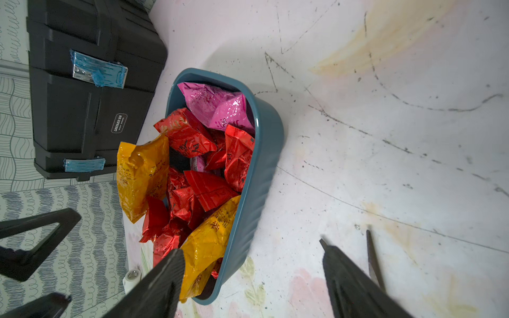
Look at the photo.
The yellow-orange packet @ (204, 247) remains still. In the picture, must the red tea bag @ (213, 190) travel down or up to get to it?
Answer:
down
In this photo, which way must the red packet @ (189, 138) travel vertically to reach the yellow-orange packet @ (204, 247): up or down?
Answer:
down
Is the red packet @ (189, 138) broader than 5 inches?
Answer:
no
